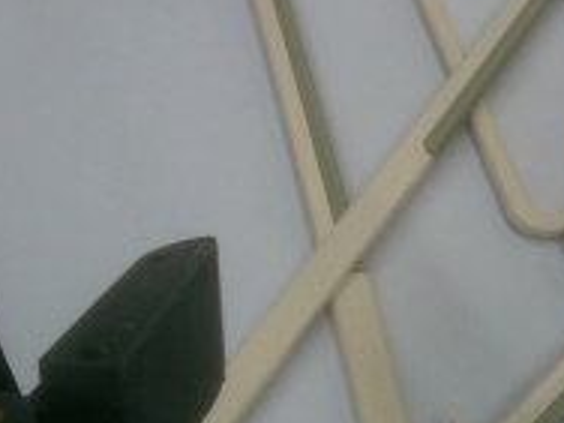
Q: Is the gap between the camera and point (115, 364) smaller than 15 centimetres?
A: yes
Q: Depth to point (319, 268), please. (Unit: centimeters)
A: 18.8
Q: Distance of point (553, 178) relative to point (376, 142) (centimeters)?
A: 5.7
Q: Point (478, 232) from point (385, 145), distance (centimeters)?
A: 4.2
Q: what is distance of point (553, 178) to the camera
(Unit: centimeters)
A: 19.3
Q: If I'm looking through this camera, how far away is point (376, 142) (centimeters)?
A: 20.9
